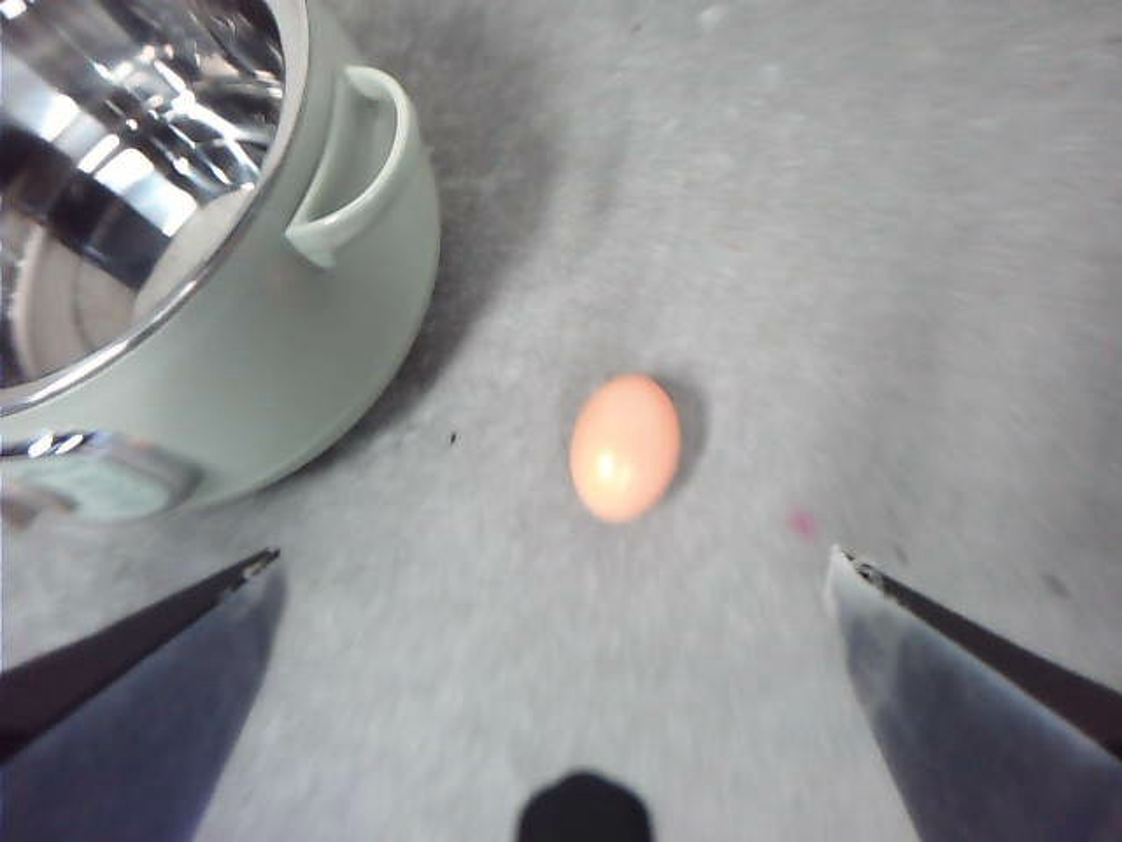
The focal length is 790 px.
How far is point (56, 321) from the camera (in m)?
0.378
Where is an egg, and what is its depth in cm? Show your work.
Pixel: (623, 448)
Endpoints: (624, 376), (624, 521)
Apparent size = 521 - 376 = 145 px
Actual size ≈ 5.8 cm
Distance from the camera = focal length · actual size / apparent size = 790 · 5.8 / 145 = 31.6 cm
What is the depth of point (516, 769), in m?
0.307
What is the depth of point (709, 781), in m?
0.288
